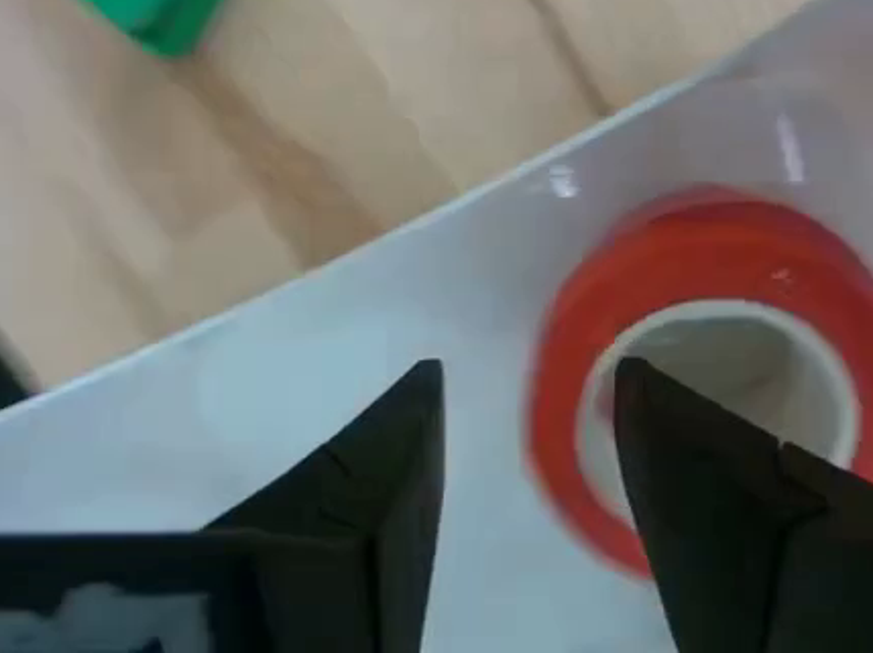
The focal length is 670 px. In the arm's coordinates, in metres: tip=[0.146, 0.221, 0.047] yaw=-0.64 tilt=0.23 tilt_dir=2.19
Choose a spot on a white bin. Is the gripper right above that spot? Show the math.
White bin: pixel (342, 308)
Going straight down, the gripper lands at: (546, 390)
Error right in the image ~ -0.060 m
Error up in the image ~ -0.007 m, ignoring height (the point only appears above the landing spot because of the viewpoint)
Image right, in the arm's axes = (cos(yaw), sin(yaw)) = (cos(-0.64), sin(-0.64)) = (0.802, -0.597)
Image up, in the arm's axes = (-sin(yaw), cos(yaw)) = (0.597, 0.802)
Move = error right * image right + error up * image up = -0.060 * (0.802, -0.597) + (-0.007) * (0.597, 0.802) = (-0.052, 0.030) m
New position = tip + move = (0.146, 0.221) + (-0.052, 0.030) = (0.094, 0.251) m
Distance to move = sqrt((-0.052)**2 + 0.030**2) = 0.060 m
Lined up (within 0.02 m)? 0.060 >= 0.02, so no
